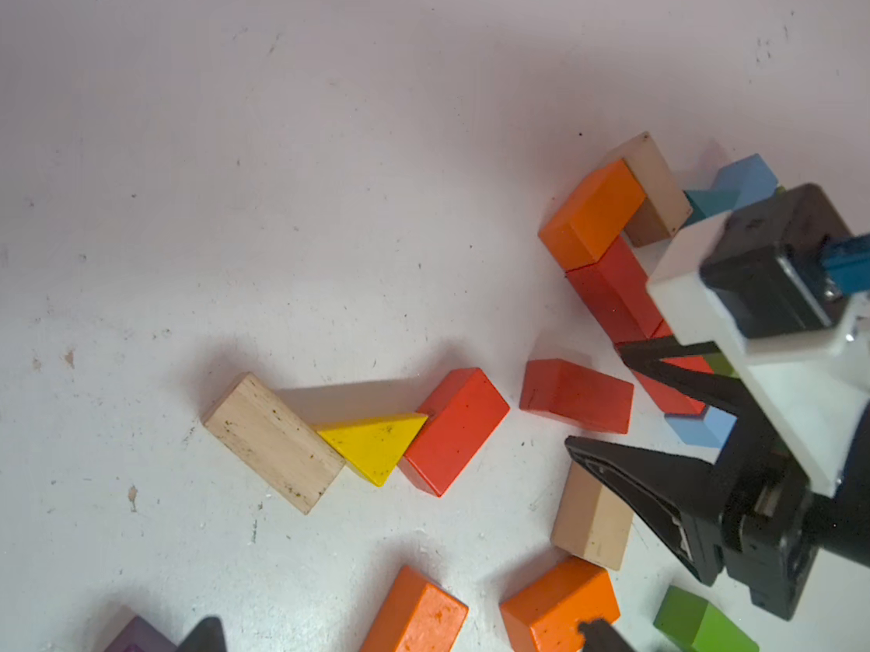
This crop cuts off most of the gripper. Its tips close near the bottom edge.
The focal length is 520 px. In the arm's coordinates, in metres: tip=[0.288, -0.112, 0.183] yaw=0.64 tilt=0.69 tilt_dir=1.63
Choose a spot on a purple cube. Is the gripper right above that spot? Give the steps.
Purple cube: pixel (138, 650)
Spot straight below the gripper: (250, 498)
Offset right in the image ≈ -0.046 m
Offset up in the image ≈ -0.049 m
Image right, in the arm's axes = (cos(yaw), sin(yaw)) = (cos(0.64), sin(0.64)) = (0.802, 0.597)
Image up, in the arm's axes = (-sin(yaw), cos(yaw)) = (-0.597, 0.802)
Move = offset right × image right + offset up × image up = -0.046 × (0.802, 0.597) + (-0.049) × (-0.597, 0.802) = (-0.008, -0.067) m
New position = tip + move = (0.288, -0.112) + (-0.008, -0.067) = (0.280, -0.179) m
Distance to move = √((-0.008)² + (-0.067)²) = 0.067 m
Lined up (within 0.02 m)? 0.067 ≥ 0.02, so no
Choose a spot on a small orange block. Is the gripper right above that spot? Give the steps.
Small orange block: pixel (568, 599)
Spot straight below the gripper: (250, 498)
Offset right in the image ≈ 0.167 m
Offset up in the image ≈ -0.059 m
Image right, in the arm's axes = (cos(yaw), sin(yaw)) = (cos(0.64), sin(0.64)) = (0.802, 0.597)
Image up, in the arm's axes = (-sin(yaw), cos(yaw)) = (-0.597, 0.802)
Move = offset right × image right + offset up × image up = 0.167 × (0.802, 0.597) + (-0.059) × (-0.597, 0.802) = (0.169, 0.052) m
New position = tip + move = (0.288, -0.112) + (0.169, 0.052) = (0.457, -0.060) m
Distance to move = √(0.169² + 0.052²) = 0.177 m
Lined up (within 0.02 m)? 0.177 ≥ 0.02, so no
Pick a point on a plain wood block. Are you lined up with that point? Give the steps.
Plain wood block: pixel (594, 518)
Spot straight below the gripper: (250, 498)
Offset right in the image ≈ 0.187 m
Offset up in the image ≈ -0.021 m
Image right, in the arm's axes = (cos(yaw), sin(yaw)) = (cos(0.64), sin(0.64)) = (0.802, 0.597)
Image up, in the arm's axes = (-sin(yaw), cos(yaw)) = (-0.597, 0.802)
Move = offset right × image right + offset up × image up = 0.187 × (0.802, 0.597) + (-0.021) × (-0.597, 0.802) = (0.163, 0.095) m
New position = tip + move = (0.288, -0.112) + (0.163, 0.095) = (0.451, -0.017) m
Distance to move = √(0.163² + 0.095²) = 0.189 m
Lined up (within 0.02 m)? 0.189 ≥ 0.02, so no
